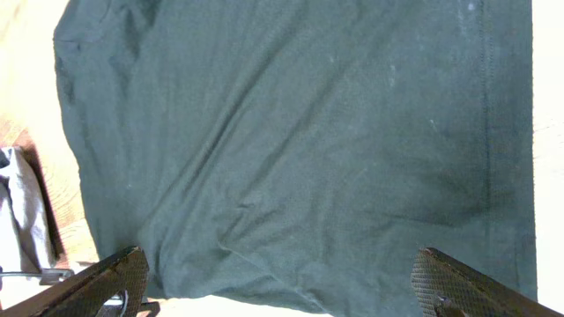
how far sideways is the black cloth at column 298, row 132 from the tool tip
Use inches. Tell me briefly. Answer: Should be 0.7 inches right.
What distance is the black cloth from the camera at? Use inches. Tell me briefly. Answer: 11.9 inches.
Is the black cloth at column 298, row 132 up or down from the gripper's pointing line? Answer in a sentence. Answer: Shift down.
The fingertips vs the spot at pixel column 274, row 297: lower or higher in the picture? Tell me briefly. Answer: In the picture, the fingertips appear higher than the spot at pixel column 274, row 297.
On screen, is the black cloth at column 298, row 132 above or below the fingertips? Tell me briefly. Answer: The black cloth at column 298, row 132 appears above the fingertips in the picture.
